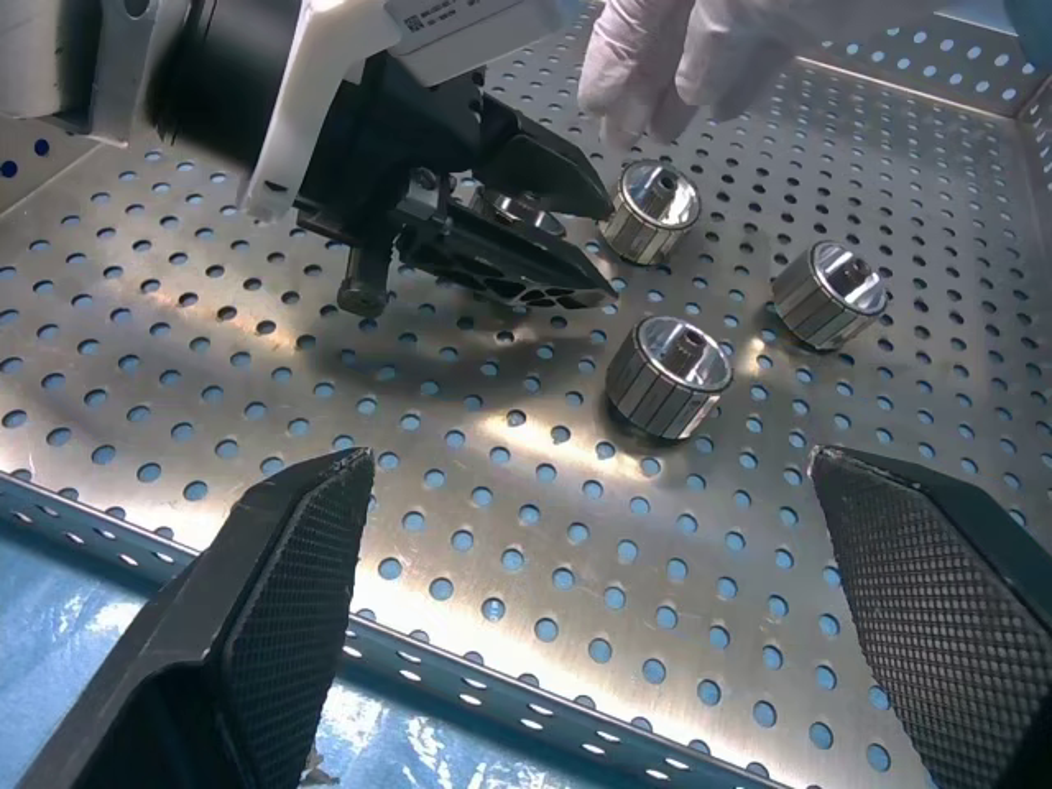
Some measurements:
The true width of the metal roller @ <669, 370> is 1.5 in.
